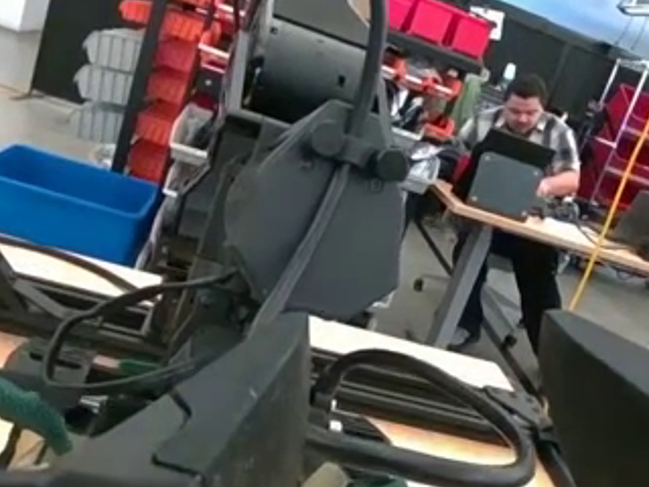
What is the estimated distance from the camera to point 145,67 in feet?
8.160

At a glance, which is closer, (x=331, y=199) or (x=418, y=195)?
(x=331, y=199)

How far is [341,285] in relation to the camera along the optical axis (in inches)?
9.36

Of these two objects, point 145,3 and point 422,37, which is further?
point 145,3

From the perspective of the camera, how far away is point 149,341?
1.883 ft

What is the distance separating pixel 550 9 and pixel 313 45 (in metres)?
5.198

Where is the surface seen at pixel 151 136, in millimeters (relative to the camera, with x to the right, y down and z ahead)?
(-681, -422, 2618)

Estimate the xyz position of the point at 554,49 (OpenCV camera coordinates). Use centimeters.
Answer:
(170.8, -143.5, 471.6)

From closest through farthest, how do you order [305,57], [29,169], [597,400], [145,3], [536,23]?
[597,400]
[305,57]
[29,169]
[145,3]
[536,23]

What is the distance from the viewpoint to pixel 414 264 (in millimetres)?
3628

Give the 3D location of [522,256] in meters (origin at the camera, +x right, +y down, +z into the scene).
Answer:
(0.741, 0.048, 2.414)

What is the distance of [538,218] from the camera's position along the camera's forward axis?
7.579 feet

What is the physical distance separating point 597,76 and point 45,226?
4133 millimetres

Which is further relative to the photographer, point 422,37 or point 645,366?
point 422,37

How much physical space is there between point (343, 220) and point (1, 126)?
377.5cm

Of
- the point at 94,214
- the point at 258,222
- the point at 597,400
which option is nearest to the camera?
the point at 597,400

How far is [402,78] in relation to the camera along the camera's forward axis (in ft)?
6.784

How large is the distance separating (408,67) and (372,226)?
1.950m

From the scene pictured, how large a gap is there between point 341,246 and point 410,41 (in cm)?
194.8

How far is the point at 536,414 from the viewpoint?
2.142ft

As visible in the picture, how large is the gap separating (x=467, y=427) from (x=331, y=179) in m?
0.451

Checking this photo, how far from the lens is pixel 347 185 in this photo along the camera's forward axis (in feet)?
0.787

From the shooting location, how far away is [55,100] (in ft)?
14.608
